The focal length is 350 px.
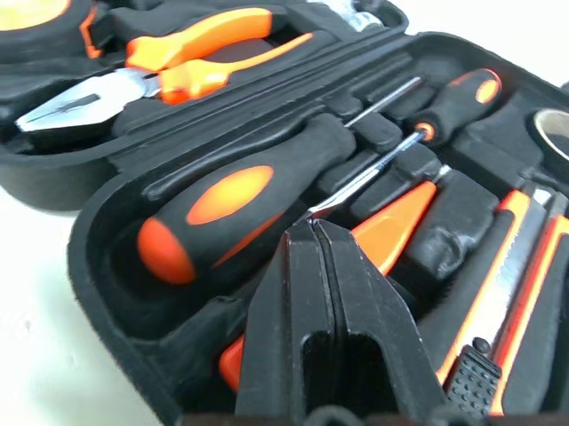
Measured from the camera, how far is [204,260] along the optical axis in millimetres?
110

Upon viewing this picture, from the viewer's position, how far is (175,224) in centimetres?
10.8

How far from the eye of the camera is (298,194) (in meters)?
0.132

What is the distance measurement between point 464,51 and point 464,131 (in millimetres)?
77

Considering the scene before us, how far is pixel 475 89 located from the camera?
0.188 meters

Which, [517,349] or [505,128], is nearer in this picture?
[517,349]

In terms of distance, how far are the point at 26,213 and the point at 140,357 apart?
8.1 centimetres

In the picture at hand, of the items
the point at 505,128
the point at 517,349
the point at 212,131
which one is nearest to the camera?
the point at 517,349

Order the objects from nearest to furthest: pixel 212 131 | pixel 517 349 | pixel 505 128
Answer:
pixel 517 349
pixel 212 131
pixel 505 128

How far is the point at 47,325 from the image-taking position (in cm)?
11.3

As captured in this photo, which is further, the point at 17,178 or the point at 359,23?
the point at 359,23

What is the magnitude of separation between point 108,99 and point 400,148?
121 millimetres

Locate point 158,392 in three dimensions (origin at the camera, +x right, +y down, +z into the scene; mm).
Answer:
(-30, 43, 84)

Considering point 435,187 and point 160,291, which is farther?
point 435,187

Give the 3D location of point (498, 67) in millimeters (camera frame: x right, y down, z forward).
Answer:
(126, -87, 206)

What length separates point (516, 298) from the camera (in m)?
0.119

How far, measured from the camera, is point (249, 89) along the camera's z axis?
15.5 cm

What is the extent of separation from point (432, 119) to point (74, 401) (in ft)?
0.572

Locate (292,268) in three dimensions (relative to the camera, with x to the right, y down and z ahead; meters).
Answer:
(0.002, 0.010, 0.068)

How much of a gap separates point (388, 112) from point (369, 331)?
14.4 cm

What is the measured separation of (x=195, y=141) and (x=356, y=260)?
0.275 feet

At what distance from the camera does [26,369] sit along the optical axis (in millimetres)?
106

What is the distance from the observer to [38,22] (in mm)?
148
